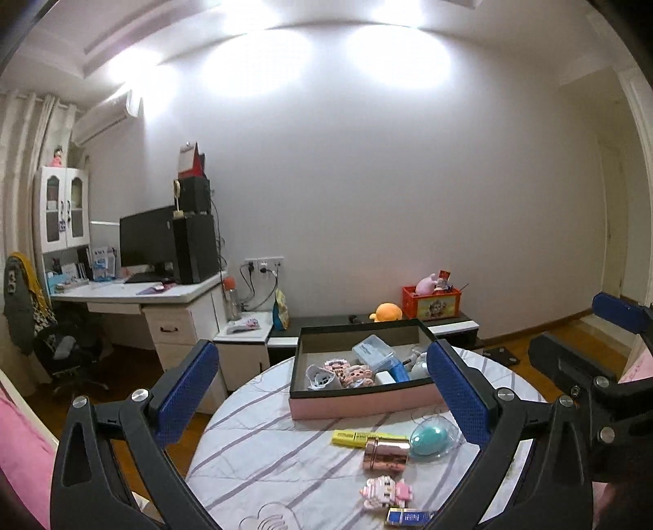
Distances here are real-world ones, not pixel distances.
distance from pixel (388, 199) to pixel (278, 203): 0.670 meters
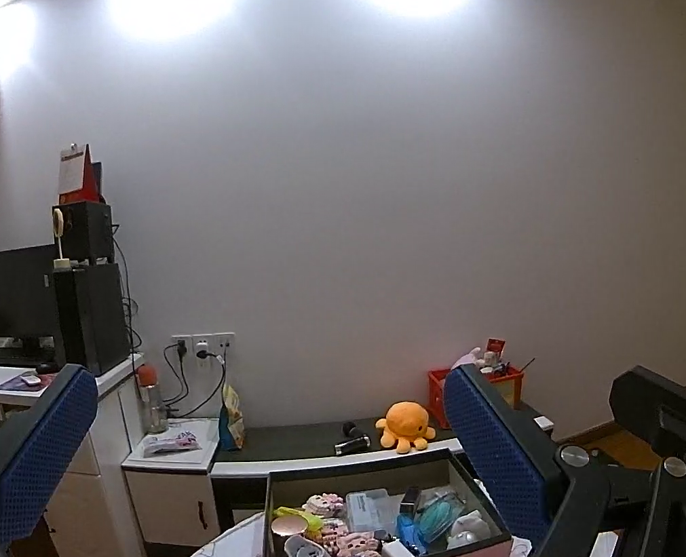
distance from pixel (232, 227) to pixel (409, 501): 1.217 meters
